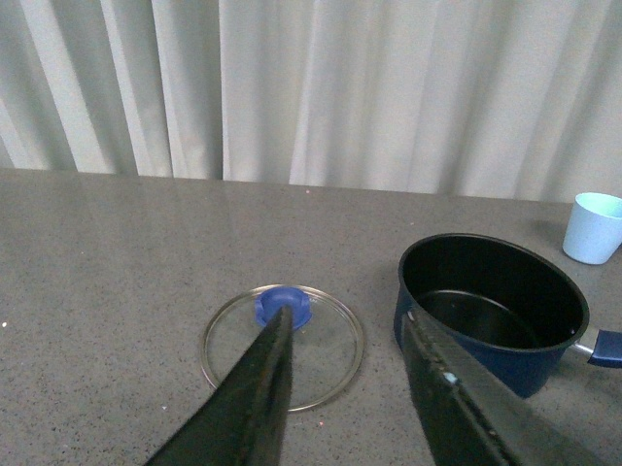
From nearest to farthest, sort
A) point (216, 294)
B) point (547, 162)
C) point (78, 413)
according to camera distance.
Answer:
point (78, 413) < point (216, 294) < point (547, 162)

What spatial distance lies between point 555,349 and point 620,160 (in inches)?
21.68

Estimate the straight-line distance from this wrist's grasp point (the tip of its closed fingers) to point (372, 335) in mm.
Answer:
336

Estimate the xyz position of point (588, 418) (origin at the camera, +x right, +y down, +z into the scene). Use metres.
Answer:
(0.250, 0.161, 0.344)

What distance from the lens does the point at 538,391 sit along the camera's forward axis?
0.37 m

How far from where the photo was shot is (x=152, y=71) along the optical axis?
2.150 feet

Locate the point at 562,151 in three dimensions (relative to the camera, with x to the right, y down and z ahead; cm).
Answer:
(45.7, -15.8, 69.6)

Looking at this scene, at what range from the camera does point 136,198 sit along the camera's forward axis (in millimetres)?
695

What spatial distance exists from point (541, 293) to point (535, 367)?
0.11 m

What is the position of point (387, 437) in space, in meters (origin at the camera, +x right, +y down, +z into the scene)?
(0.065, 0.166, 0.322)

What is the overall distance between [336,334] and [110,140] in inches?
23.81

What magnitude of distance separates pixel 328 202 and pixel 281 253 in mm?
181

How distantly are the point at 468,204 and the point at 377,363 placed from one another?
0.42 metres

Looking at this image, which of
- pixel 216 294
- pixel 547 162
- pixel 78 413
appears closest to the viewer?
pixel 78 413

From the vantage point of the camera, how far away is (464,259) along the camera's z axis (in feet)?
1.47

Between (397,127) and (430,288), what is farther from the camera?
(397,127)

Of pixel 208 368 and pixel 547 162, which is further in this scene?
pixel 547 162

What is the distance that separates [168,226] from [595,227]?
614 millimetres

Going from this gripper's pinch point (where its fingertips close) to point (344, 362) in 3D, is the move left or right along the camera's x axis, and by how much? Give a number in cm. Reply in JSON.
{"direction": "right", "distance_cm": 2.6}

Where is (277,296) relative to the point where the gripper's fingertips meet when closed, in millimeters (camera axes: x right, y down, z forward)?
(-42, 36, 290)

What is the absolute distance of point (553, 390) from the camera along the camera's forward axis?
0.37 m

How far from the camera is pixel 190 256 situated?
0.54m

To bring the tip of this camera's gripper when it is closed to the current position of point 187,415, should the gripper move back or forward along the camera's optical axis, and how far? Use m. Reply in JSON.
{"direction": "forward", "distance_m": 0.232}

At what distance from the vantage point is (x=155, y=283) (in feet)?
1.61

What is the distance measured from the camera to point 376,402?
351 mm

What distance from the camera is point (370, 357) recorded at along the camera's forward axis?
1.298ft

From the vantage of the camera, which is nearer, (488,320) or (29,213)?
(488,320)
